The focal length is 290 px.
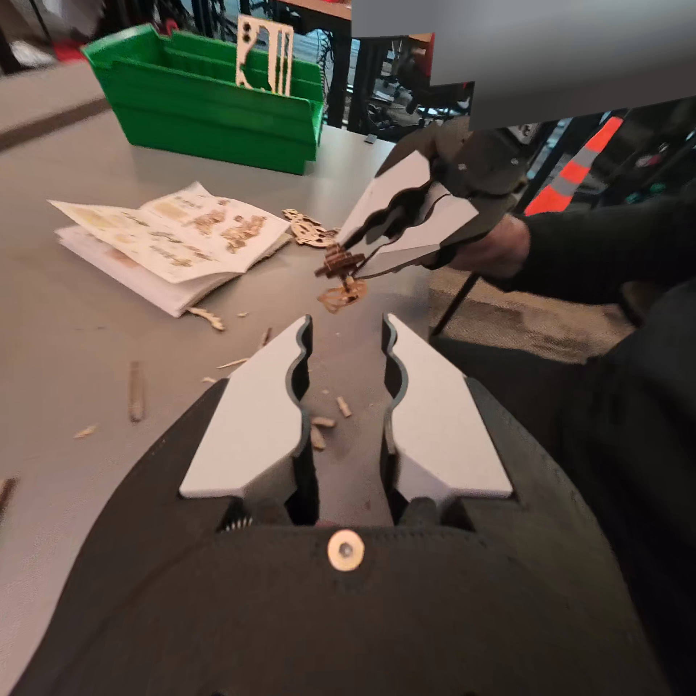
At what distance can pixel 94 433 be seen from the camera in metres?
0.204

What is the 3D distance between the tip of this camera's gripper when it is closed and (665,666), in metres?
0.246

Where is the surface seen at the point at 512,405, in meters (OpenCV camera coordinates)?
(0.175, 0.062, 0.312)

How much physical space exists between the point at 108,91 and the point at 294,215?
11.47 inches

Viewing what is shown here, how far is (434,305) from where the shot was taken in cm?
139.0

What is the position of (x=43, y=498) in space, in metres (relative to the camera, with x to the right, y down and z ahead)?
(-0.186, 0.092, 0.178)

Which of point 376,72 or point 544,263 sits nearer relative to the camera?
point 544,263

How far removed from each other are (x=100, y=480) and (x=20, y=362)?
123mm

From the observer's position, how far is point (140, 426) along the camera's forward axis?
0.697 feet

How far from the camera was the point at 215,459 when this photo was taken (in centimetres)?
6.8

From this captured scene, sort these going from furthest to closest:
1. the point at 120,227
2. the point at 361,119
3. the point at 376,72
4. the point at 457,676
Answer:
the point at 376,72
the point at 361,119
the point at 120,227
the point at 457,676

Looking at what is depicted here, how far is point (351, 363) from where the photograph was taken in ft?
0.914

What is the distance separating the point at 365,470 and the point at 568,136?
0.797m

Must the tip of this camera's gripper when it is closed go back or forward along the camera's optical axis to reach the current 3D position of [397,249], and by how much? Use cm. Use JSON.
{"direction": "forward", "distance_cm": 4.2}

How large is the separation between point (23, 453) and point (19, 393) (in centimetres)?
4.9

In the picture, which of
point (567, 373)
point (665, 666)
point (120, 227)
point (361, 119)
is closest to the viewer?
point (665, 666)

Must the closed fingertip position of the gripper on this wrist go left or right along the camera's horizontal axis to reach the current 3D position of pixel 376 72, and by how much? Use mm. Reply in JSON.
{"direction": "right", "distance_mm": 309}

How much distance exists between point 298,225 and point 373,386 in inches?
9.82

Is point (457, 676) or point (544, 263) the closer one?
point (457, 676)

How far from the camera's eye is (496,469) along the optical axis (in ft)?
0.217

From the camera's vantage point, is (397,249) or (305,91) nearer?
(397,249)

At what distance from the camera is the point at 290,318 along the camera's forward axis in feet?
0.980

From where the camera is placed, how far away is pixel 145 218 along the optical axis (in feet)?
1.122

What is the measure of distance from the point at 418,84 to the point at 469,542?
267.9 cm

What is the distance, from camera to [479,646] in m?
0.040

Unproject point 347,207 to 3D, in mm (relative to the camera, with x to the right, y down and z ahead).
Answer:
(0, -216, 447)

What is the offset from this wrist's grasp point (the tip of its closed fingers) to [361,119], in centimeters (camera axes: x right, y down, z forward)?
(11.2, -191.7, 231.3)
